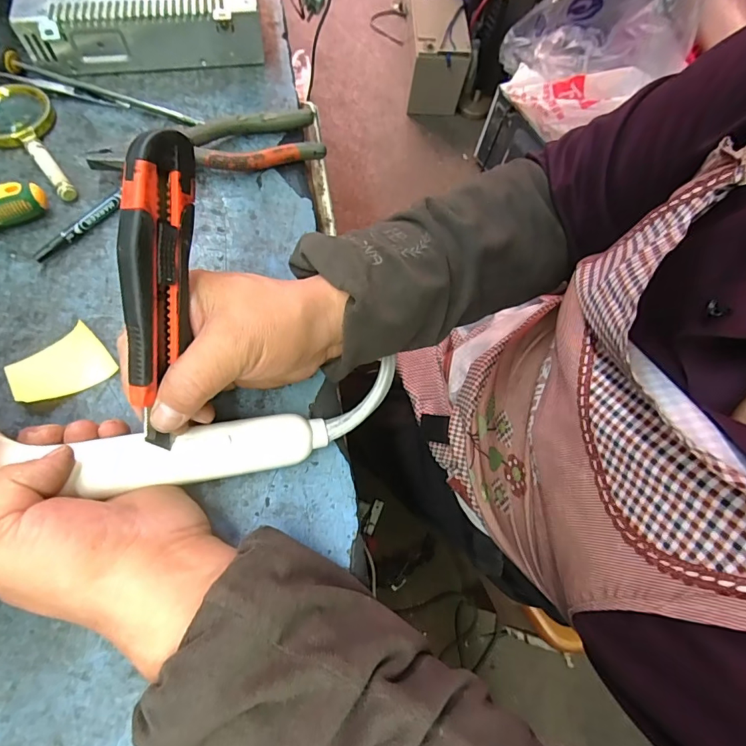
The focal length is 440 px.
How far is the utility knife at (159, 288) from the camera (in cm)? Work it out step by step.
Edges: (157, 131), (151, 444)
Real size parallel to the image plane: about 16.6 cm
Size in the image = sqrt((157 - 151)^2 + (444 - 131)^2) = 313 px
Depth = focal length * real size / size in the image = 440 * 16.6 / 313 = 23.3 cm
